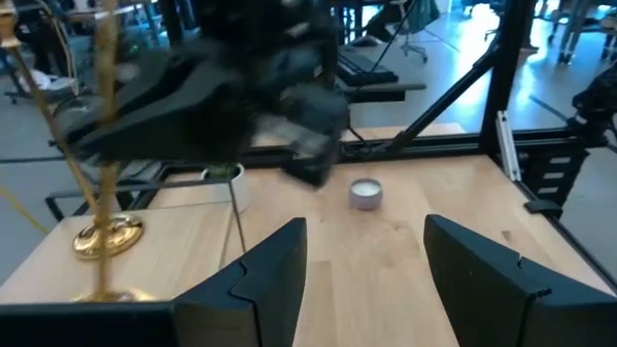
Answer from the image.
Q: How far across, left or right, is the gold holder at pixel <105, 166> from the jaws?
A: 0.118 meters to the left
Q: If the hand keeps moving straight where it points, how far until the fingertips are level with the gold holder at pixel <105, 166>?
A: 0.051 meters
